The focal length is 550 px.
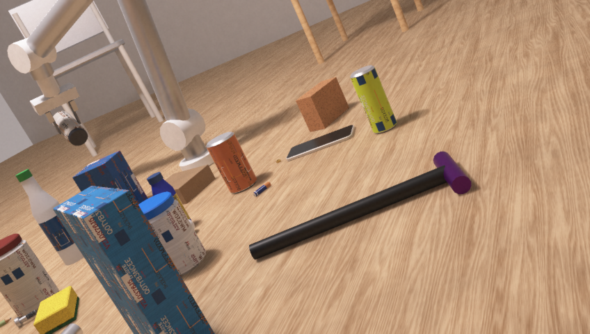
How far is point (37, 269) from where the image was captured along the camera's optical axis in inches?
41.56

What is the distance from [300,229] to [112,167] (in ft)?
1.35

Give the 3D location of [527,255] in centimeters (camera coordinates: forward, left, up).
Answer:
(56.2, -24.0, -9.1)

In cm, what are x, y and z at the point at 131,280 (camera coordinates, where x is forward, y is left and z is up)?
(61.4, 18.4, -12.7)

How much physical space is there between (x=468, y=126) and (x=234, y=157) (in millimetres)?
477

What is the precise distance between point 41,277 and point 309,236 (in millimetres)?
581

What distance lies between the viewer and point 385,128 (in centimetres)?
111.0

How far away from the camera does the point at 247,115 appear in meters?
1.96

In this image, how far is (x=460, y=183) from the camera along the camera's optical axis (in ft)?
2.41

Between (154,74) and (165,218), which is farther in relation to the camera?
(154,74)

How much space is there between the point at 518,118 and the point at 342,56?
4.588ft

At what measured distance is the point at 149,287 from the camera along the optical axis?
2.053 ft

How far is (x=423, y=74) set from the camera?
55.50 inches

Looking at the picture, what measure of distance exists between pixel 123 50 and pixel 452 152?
227.2 cm

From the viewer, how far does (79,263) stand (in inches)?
48.04

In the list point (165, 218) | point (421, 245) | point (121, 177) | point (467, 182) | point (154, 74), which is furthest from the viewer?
point (154, 74)

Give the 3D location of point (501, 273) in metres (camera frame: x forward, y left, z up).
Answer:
(0.554, -0.210, -0.108)

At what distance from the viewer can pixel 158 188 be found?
1074 millimetres

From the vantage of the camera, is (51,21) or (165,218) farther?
(51,21)

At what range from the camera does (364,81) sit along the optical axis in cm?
108.0

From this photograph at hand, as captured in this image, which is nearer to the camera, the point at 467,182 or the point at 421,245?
the point at 421,245

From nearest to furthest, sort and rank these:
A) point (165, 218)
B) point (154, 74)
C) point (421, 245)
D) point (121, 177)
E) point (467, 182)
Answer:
point (421, 245) < point (467, 182) < point (165, 218) < point (121, 177) < point (154, 74)

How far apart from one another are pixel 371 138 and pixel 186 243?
443 millimetres
